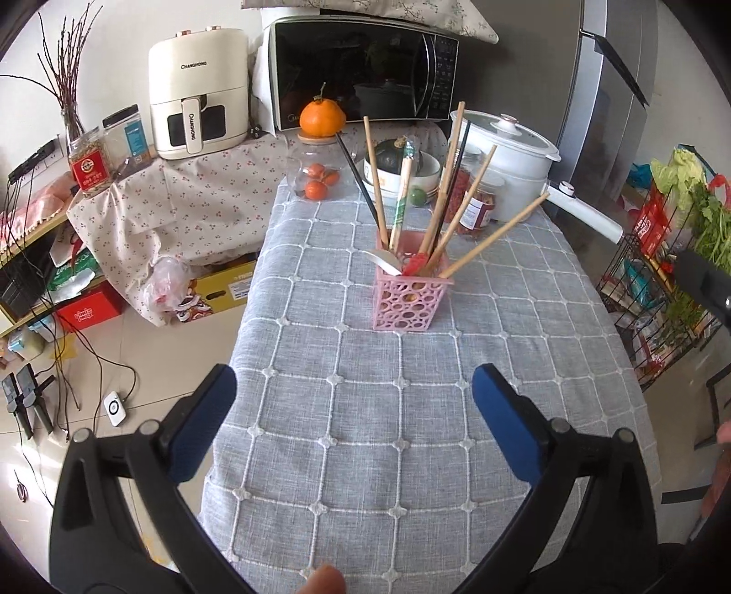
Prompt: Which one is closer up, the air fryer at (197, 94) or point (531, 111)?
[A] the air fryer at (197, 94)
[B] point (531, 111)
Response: A

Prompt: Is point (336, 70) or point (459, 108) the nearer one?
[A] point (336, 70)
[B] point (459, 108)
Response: B

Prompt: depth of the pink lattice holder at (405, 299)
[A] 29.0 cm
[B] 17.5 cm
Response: A

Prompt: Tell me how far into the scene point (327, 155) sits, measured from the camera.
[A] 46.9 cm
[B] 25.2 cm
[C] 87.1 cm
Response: A

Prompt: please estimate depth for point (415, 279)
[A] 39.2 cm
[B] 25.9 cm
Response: B

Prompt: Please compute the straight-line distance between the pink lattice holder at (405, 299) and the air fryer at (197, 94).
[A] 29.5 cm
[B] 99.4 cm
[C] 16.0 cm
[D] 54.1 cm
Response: D

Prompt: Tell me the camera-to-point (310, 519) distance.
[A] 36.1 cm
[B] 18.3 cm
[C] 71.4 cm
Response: B

